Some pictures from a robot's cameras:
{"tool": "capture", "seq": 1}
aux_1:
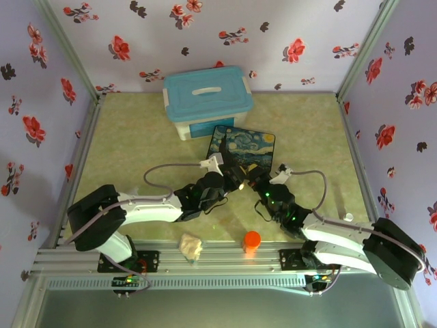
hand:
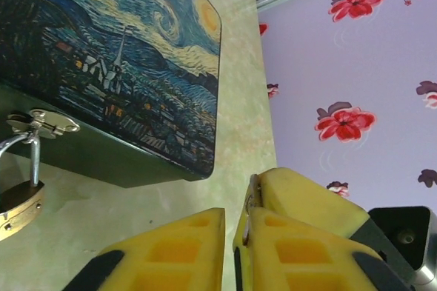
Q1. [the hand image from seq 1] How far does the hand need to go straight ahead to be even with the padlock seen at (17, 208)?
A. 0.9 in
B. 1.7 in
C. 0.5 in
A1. B

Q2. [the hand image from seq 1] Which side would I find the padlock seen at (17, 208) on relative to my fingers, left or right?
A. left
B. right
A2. A

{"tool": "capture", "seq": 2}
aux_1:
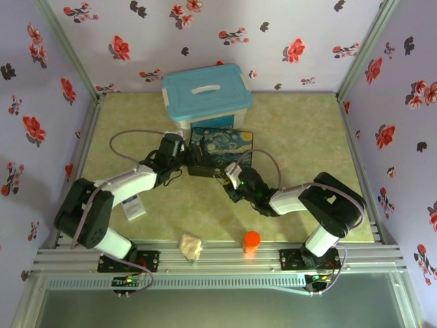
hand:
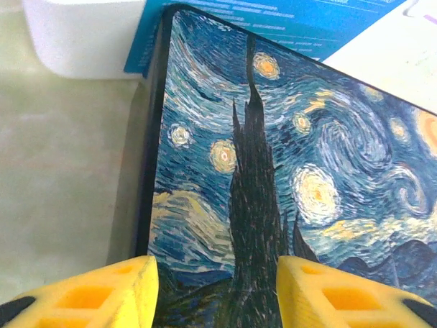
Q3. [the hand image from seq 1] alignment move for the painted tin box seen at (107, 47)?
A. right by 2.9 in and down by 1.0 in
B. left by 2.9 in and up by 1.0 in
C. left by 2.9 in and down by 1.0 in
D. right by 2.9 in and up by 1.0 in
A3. B

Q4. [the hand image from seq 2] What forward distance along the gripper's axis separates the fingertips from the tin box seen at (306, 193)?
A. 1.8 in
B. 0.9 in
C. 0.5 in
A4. A

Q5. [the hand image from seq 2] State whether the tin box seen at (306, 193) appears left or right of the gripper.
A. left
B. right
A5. B

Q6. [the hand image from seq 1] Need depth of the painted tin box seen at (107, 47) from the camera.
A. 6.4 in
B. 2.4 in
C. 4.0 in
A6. A

